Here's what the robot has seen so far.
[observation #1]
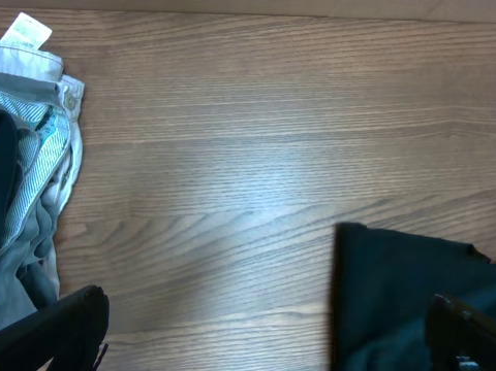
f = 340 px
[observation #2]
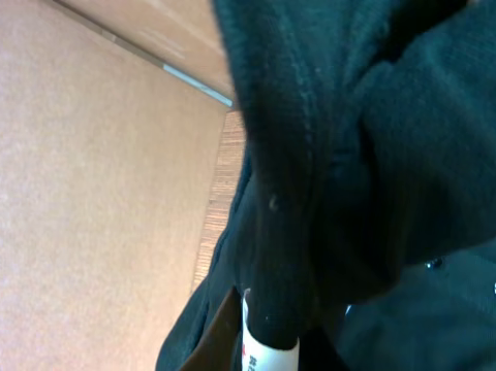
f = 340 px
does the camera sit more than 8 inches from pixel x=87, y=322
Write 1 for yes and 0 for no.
1
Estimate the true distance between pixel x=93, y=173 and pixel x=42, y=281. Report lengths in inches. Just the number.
4.5
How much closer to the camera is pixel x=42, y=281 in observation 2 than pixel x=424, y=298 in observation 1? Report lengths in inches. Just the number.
2.8
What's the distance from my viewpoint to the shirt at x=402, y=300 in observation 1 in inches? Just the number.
15.6
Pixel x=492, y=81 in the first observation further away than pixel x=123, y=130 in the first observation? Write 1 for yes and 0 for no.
1
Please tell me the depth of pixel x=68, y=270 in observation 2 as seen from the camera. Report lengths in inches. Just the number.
13.6
